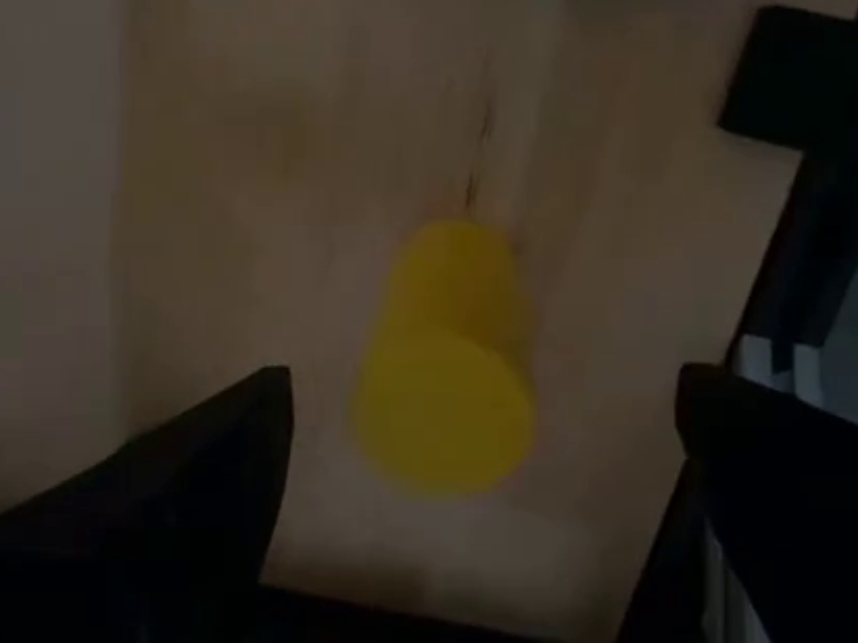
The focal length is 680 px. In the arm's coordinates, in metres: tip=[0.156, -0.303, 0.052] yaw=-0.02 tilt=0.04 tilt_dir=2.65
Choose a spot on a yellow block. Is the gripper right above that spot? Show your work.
Yellow block: at (445, 410)
Where the gripper would land: (490, 391)
Offset right in the picture ≈ -0.007 m
Offset up in the picture ≈ 0.002 m
Picture right, in the arm's axes = (cos(yaw), sin(yaw)) = (cos(-0.02), sin(-0.02)) = (1.000, -0.020)
Picture up, in the arm's axes = (-sin(yaw), cos(yaw)) = (0.020, 1.000)
Move = offset right * picture right + offset up * picture up = -0.007 * (1.000, -0.020) + 0.002 * (0.020, 1.000) = (-0.007, 0.002) m
Goal = tip + move = (0.156, -0.303) + (-0.007, 0.002) = (0.149, -0.301) m
Distance to move = sqrt((-0.007)^2 + 0.002^2) = 0.007 m
Lined up (within 0.02 m)? 0.007 < 0.02, so yes
